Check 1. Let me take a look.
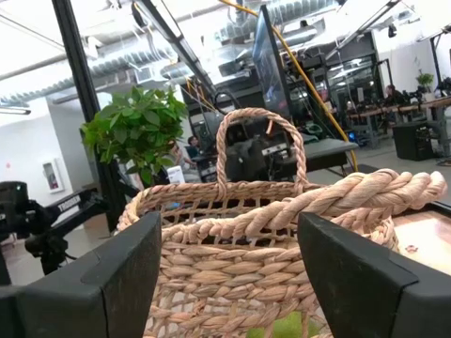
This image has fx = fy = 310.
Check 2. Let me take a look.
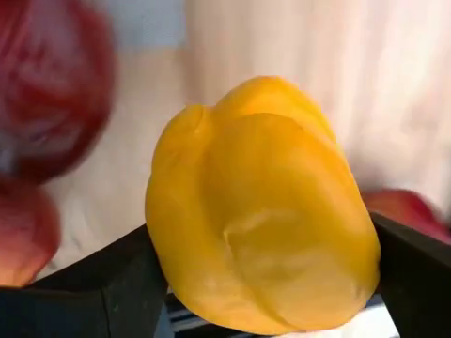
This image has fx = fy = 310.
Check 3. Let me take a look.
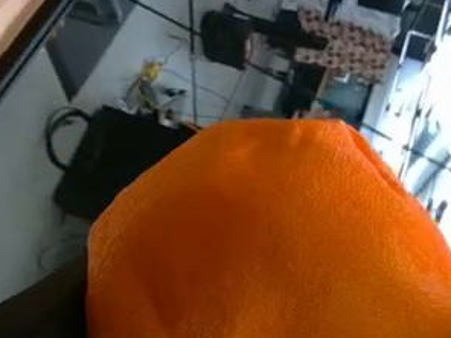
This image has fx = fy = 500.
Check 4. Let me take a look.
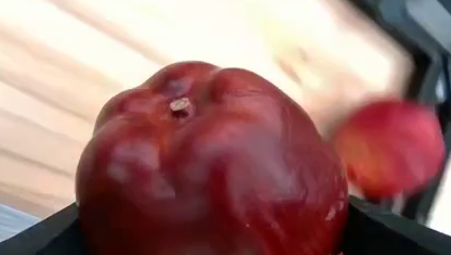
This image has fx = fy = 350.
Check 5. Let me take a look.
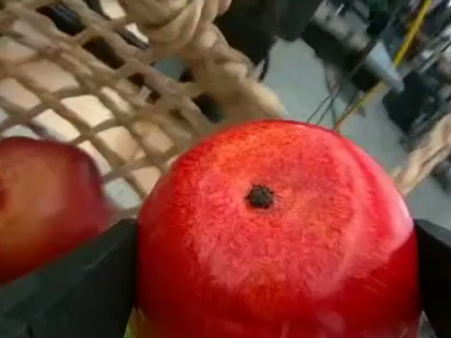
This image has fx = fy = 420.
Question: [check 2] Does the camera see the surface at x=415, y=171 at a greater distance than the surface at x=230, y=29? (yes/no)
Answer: yes

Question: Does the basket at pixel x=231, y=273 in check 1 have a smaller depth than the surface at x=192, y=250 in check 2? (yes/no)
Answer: no

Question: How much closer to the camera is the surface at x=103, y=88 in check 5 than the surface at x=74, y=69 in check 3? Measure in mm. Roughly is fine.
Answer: 1909 millimeters

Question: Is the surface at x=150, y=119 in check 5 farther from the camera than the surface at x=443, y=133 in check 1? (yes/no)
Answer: no

